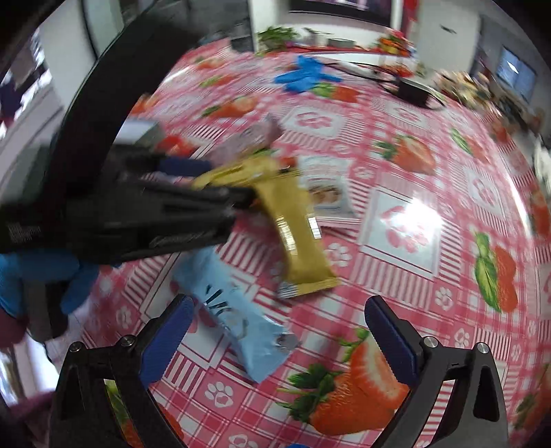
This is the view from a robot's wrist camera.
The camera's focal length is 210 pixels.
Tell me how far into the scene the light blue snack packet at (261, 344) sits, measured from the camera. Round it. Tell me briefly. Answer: 11 centimetres.
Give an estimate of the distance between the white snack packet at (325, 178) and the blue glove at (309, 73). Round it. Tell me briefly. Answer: About 28 centimetres apart.
